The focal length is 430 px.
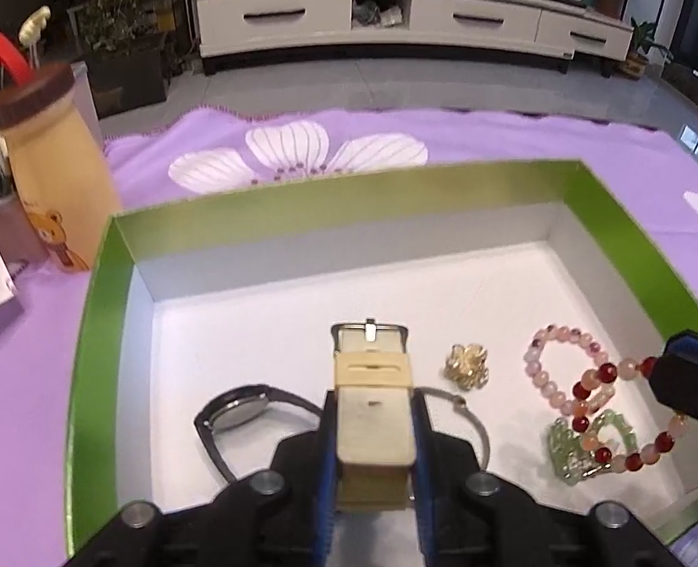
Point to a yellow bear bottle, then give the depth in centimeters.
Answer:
[47, 166], 20.7 centimeters

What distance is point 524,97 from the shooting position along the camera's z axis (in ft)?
4.876

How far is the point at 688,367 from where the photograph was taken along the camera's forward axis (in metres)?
0.091

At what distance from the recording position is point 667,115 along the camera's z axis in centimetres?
161.4

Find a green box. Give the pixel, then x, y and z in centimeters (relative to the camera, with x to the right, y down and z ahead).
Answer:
(95,339), at (-10.7, 2.3, 15.5)

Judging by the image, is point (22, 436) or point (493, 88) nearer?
point (22, 436)

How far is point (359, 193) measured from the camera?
0.218 meters

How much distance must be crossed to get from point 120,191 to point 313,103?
3.851 ft

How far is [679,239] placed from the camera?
0.972 feet

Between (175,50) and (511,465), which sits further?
(175,50)

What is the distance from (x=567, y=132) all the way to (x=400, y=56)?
1490 millimetres

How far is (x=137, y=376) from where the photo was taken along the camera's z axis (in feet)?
0.631

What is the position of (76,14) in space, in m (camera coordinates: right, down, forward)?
(-2.192, -2.136, 2.328)

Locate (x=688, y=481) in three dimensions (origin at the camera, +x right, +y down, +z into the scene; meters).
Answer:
(0.185, 0.108, 0.158)

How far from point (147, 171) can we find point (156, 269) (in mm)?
164

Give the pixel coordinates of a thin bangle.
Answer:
[470, 423]

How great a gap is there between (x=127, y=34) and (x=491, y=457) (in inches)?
74.07

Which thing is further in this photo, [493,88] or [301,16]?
[493,88]

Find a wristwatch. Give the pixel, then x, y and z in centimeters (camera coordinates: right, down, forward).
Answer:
[373,402], at (0.6, 3.1, 10.7)

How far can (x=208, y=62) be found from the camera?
1.499 meters

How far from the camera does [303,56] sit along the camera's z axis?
5.159 ft

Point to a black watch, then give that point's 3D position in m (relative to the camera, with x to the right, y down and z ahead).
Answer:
[240,415], at (-0.052, 0.062, 0.189)

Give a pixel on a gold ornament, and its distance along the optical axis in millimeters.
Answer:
(466,367), 204 millimeters
